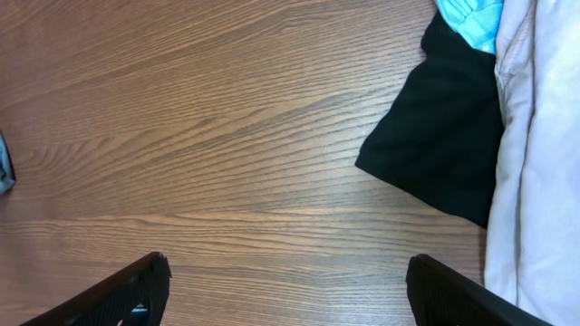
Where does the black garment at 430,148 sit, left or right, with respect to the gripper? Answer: right
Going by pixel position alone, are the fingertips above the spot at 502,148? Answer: no
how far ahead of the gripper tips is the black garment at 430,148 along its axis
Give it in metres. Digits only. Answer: 0.179
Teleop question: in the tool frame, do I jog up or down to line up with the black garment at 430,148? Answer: down
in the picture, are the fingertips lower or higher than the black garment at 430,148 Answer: lower
